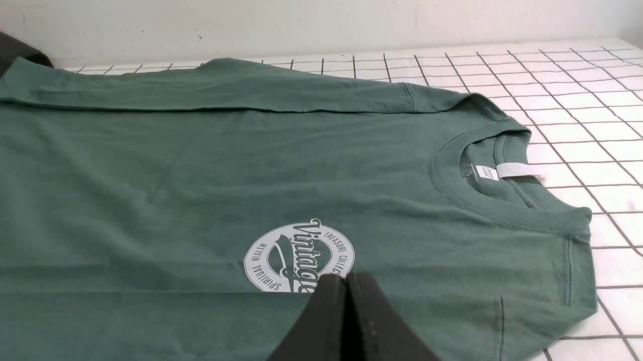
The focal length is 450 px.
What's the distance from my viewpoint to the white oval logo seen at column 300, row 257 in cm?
Depth: 33.1 centimetres.
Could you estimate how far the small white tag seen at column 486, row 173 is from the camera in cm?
Around 40.8 centimetres.
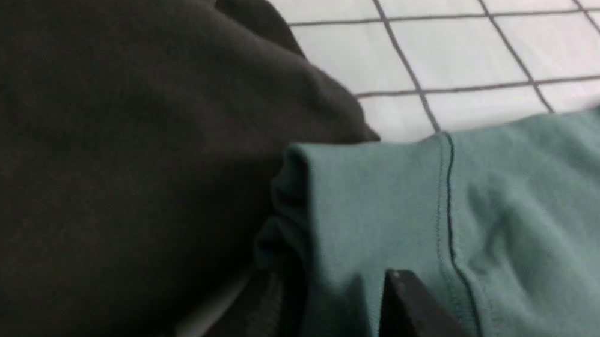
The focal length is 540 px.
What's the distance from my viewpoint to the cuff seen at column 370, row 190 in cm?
Depth: 13.6 centimetres.
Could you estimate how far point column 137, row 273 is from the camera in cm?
Around 12.8 centimetres.
